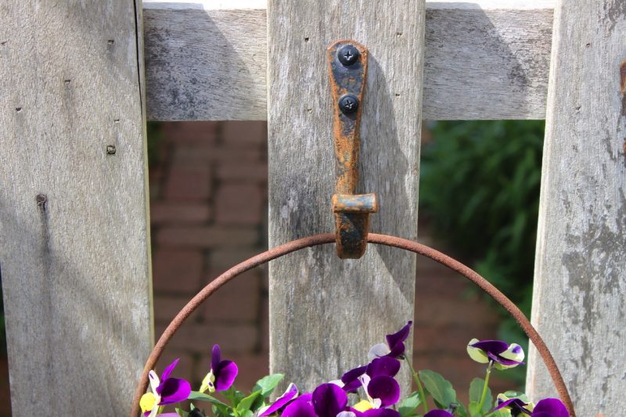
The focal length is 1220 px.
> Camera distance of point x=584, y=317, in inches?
Close to 25.6 inches.
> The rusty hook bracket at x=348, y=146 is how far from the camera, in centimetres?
Estimated at 61.1 centimetres.
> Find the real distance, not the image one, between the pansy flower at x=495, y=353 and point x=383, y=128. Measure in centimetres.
Just about 12.6 centimetres.
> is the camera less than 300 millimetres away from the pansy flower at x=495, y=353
no
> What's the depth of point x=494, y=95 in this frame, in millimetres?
Point x=494, y=95 sits about 631 millimetres away.
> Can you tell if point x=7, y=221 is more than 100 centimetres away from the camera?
no
